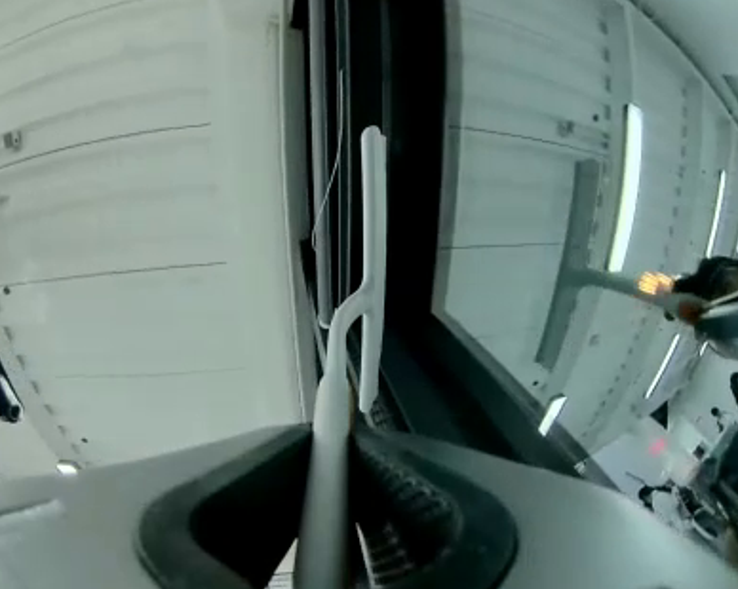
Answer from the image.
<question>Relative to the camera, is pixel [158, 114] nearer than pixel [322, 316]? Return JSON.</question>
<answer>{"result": false}</answer>
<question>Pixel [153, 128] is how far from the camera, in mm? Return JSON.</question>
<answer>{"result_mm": 1031}</answer>
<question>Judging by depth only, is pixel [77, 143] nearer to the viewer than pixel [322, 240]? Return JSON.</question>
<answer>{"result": false}</answer>
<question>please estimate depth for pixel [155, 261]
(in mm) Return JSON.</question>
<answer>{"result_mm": 1288}</answer>
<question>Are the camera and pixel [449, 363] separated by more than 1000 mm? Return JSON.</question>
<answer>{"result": false}</answer>
